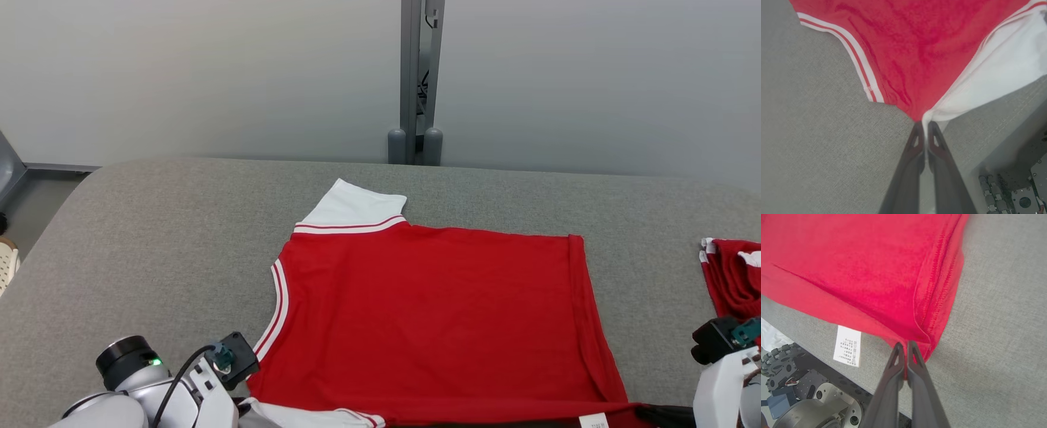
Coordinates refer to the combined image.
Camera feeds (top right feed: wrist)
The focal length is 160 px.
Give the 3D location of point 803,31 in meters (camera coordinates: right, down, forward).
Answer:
(-0.138, -0.104, 0.236)

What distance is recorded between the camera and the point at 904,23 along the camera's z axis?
0.598 feet

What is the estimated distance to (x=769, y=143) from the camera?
250mm

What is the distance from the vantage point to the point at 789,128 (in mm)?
238

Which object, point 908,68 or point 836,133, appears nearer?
point 908,68

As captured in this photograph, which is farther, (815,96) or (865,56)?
(815,96)

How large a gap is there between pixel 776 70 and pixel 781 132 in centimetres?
8.8

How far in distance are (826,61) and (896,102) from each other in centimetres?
10.9

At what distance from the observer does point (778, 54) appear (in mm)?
250

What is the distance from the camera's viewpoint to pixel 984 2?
0.516 feet

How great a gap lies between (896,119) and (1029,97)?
0.155m

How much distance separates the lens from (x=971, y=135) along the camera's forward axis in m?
0.180

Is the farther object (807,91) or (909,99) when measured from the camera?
(807,91)

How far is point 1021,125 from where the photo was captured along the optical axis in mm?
166

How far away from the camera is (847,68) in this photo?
0.691 ft

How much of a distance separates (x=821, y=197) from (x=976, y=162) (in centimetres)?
20.3

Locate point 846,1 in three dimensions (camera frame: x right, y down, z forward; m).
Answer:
(-0.069, -0.125, 0.198)
